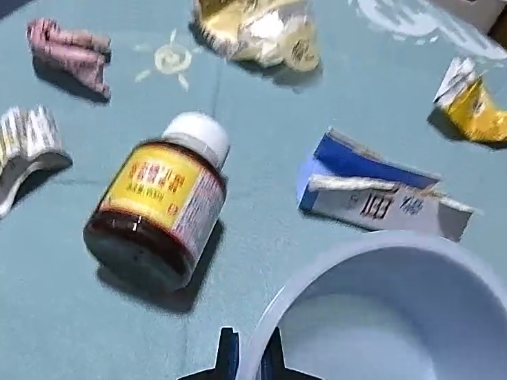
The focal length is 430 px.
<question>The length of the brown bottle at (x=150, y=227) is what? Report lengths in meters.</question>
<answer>0.076 m</answer>
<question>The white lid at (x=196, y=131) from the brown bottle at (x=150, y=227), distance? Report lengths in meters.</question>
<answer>0.052 m</answer>
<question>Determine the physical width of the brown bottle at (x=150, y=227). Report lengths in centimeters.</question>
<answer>4.1 cm</answer>
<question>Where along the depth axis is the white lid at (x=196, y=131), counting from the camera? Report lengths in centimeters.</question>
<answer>16.9 cm</answer>
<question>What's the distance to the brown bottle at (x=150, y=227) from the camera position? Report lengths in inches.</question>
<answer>5.4 in</answer>
